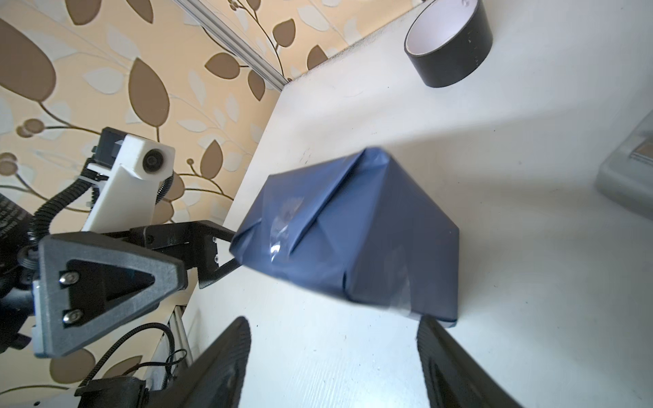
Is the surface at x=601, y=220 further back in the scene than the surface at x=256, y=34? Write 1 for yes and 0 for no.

0

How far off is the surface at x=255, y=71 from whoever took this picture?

75.3 centimeters

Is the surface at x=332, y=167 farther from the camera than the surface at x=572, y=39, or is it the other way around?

The surface at x=572, y=39

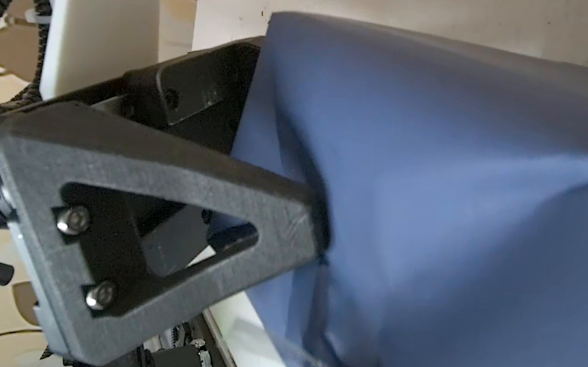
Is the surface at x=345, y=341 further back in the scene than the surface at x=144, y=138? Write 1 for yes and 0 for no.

0

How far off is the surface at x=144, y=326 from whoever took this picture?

13.0 centimeters

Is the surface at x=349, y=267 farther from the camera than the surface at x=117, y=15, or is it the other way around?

The surface at x=117, y=15

